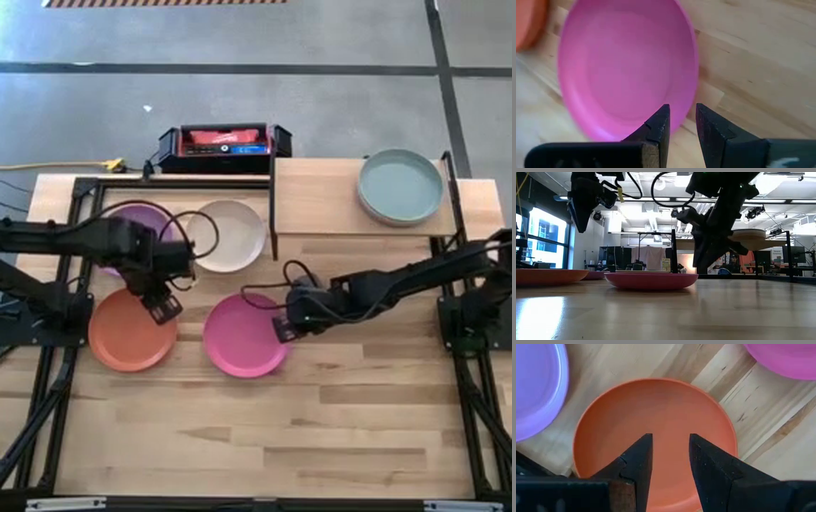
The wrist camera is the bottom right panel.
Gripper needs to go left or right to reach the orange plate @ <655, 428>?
Left.
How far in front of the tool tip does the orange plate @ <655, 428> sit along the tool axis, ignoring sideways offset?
Approximately 12.6 centimeters.
